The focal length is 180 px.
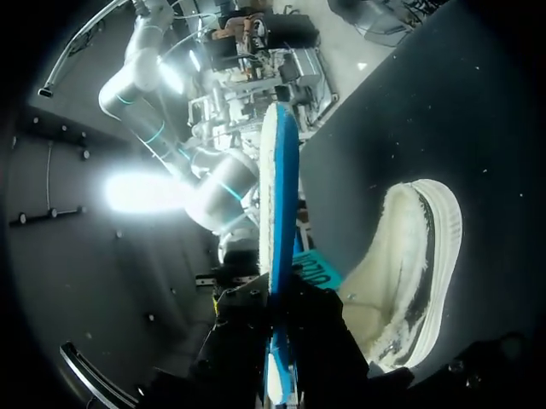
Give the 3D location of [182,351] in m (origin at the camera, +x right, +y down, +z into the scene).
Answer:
(-1.969, 2.931, 2.466)

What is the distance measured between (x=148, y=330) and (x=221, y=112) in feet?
11.421

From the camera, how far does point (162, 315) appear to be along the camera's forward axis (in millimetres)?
2454

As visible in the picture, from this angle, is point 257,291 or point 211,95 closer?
point 257,291

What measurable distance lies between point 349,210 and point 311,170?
234mm

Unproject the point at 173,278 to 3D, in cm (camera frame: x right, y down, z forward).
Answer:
(-223.5, 145.9, 319.4)

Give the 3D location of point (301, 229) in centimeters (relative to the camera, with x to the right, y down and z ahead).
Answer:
(18.6, 15.4, 141.4)

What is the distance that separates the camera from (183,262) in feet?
12.289

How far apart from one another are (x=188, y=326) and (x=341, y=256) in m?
4.282

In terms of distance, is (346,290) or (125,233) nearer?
(346,290)

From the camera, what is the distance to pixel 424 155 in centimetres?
12.7

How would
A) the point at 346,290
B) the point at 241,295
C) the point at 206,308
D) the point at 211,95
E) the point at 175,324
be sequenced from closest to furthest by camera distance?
the point at 241,295
the point at 346,290
the point at 211,95
the point at 175,324
the point at 206,308

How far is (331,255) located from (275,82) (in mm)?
2010

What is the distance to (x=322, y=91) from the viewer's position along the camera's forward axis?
1.512 meters

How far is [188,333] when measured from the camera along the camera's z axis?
2971 mm

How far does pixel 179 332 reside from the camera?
2714 millimetres

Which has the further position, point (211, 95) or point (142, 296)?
point (142, 296)

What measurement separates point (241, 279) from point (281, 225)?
0.148m

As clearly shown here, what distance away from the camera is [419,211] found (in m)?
0.108

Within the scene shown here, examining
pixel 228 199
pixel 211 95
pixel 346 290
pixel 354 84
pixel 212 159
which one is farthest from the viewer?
pixel 211 95

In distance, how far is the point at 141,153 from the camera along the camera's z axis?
2.679m

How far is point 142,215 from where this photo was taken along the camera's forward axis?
2622 mm

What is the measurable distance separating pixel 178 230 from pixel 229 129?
10.107 ft
